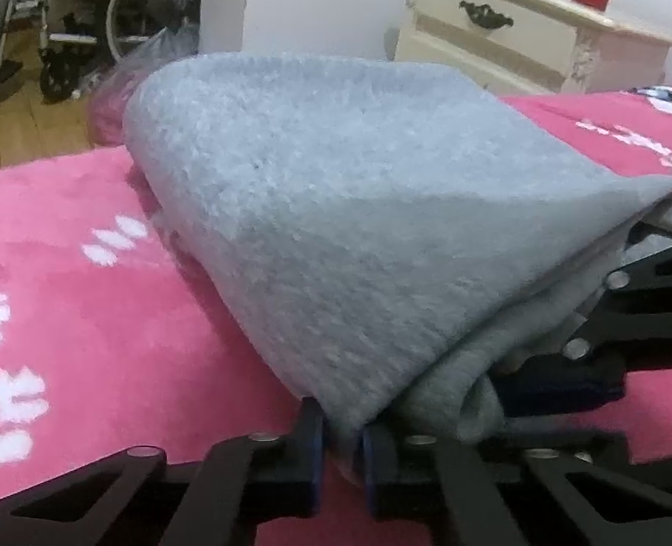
Work out how far point (436, 9) is from point (158, 217).
[A] 112.6 centimetres [B] 220.6 centimetres
A
is point (431, 337) nearer to camera compared to point (158, 217)
[A] No [B] Yes
B
How far into the scene is point (668, 282), counting from the camera?
[A] 8.7 centimetres [B] 13.9 centimetres
B
